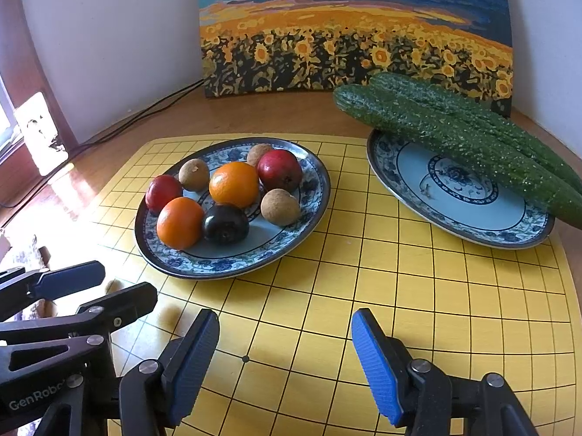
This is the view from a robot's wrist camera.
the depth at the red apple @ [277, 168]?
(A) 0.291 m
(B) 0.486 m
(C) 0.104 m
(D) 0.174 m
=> D
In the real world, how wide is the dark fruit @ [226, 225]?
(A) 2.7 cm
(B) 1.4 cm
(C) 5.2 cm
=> A
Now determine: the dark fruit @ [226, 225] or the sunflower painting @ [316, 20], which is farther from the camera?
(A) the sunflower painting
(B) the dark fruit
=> A
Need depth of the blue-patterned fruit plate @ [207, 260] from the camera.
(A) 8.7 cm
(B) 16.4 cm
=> B
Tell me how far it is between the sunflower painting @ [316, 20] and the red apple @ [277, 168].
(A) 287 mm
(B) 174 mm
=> A
